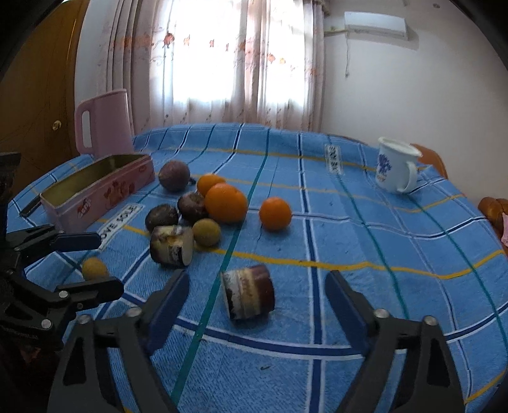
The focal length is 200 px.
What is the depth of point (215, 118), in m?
1.295
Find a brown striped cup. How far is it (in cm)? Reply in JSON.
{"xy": [249, 291], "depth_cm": 10.9}
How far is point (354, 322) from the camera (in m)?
0.067
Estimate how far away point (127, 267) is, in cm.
14.6
